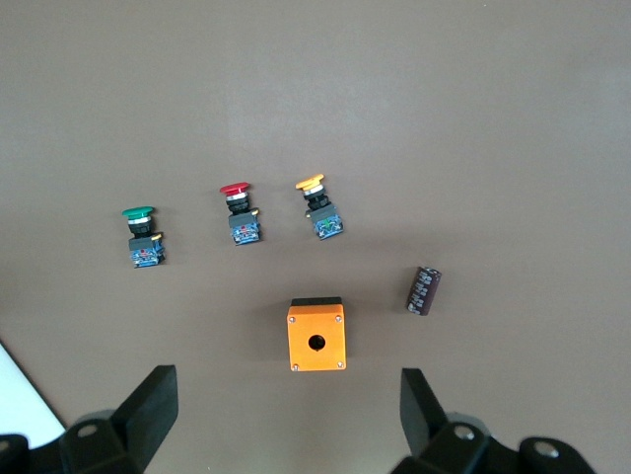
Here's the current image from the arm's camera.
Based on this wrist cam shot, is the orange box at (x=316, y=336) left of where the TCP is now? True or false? False
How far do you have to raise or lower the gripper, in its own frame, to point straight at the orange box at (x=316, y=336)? Down 10.7 centimeters
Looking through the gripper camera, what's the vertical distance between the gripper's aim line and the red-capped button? Up 8.6 centimeters
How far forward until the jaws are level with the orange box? ~32.9 centimeters
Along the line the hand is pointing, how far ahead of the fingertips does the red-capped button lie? ~33.5 centimeters
